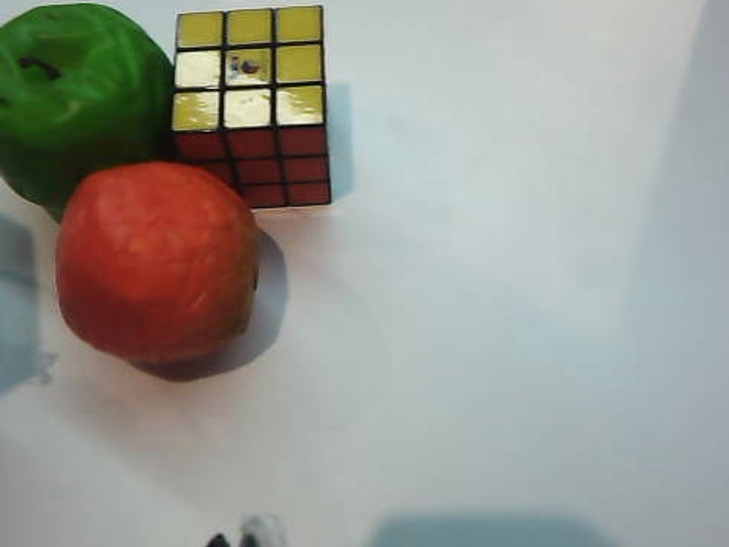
width (the wrinkled orange-red round fruit) ... 7 cm
est. distance the glossy bright-green apple located at (65, 98) to the wrinkled orange-red round fruit located at (156, 261) ... 7 cm
nearer of the plain white tabletop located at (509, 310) and the wrinkled orange-red round fruit ... The wrinkled orange-red round fruit
the glossy bright-green apple distance from viewpoint ... 24 cm
